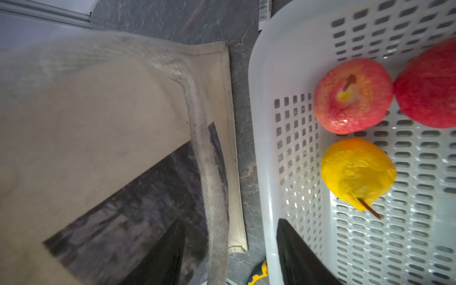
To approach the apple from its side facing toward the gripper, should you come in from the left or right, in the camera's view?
left
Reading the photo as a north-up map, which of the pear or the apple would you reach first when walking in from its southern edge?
the pear
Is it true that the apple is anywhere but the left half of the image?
yes
